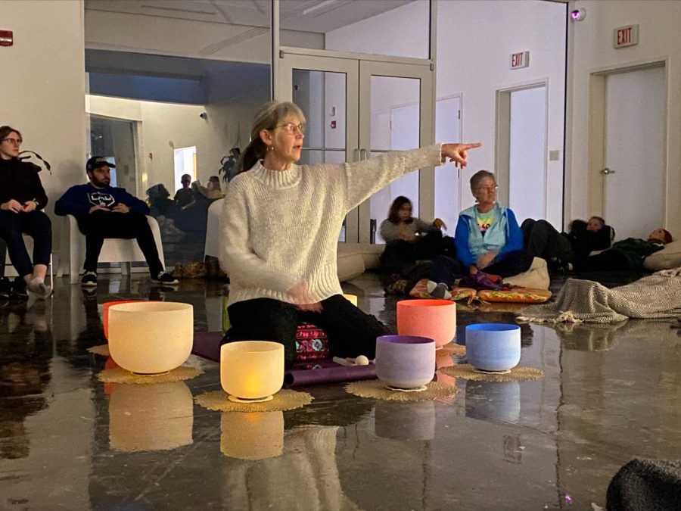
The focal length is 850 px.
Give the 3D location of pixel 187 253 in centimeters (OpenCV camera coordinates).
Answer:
(-135, -1, 752)

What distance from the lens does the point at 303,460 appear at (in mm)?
1843

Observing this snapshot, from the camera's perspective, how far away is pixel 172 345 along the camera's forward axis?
2682mm

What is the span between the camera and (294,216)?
9.37 ft

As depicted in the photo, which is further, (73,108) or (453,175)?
(453,175)

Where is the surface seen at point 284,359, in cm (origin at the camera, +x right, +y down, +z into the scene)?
(-17, 31, 257)

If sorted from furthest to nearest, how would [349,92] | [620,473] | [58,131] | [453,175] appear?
[453,175] → [349,92] → [58,131] → [620,473]

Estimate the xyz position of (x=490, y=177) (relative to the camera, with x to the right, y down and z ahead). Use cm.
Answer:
(89, -46, 506)

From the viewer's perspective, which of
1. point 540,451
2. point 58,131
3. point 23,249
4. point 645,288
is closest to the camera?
point 540,451

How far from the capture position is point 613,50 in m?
8.07

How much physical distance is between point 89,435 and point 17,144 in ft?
13.2

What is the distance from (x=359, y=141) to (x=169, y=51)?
1959mm

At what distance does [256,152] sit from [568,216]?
6161 mm

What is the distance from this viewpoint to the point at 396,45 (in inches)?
348

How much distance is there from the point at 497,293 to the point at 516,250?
0.43 m

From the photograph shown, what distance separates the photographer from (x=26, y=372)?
2.85 metres

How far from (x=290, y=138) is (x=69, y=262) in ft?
13.0

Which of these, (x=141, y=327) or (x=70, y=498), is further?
(x=141, y=327)

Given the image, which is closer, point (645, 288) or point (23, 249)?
point (645, 288)

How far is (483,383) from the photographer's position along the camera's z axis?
104 inches

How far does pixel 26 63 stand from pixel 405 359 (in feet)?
17.1

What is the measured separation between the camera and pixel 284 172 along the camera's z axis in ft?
9.51

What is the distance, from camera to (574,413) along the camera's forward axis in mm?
2264
